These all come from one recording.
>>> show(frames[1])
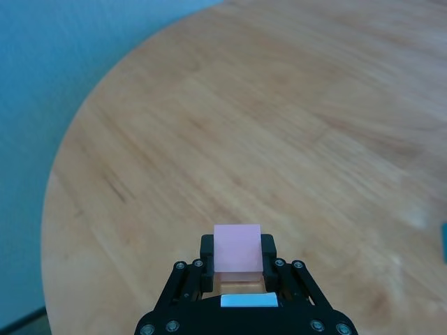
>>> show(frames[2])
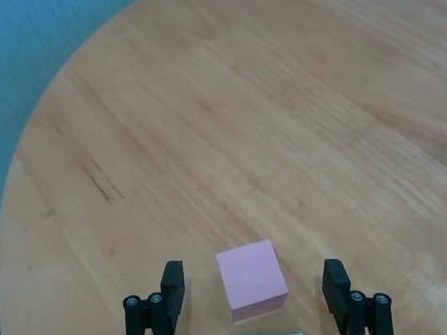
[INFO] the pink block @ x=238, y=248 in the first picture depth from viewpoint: 169 millimeters
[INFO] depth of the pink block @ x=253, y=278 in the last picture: 175 millimeters
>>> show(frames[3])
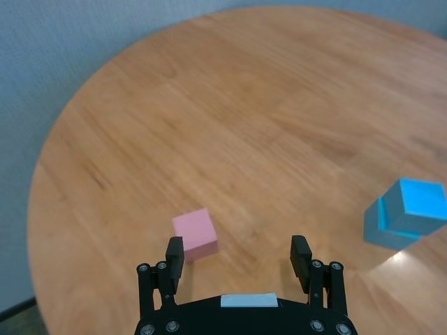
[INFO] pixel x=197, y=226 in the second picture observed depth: 225 millimeters
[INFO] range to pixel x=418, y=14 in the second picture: 336 millimeters
